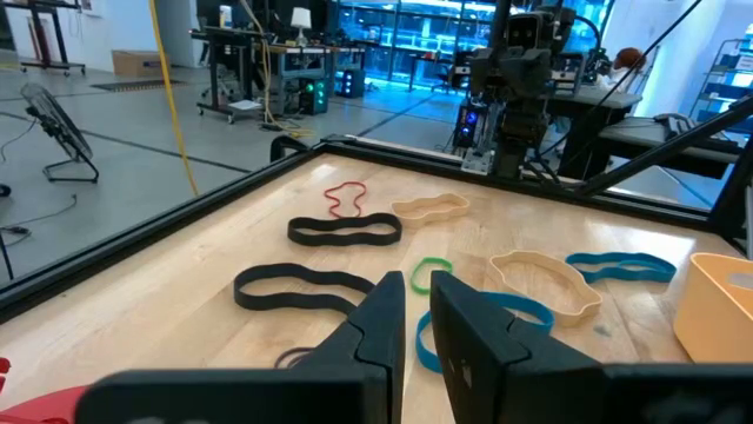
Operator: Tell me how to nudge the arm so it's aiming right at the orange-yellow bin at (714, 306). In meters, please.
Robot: 0.270 metres right, then 0.124 metres down.
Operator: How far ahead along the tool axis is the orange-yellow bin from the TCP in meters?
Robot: 0.176 metres.
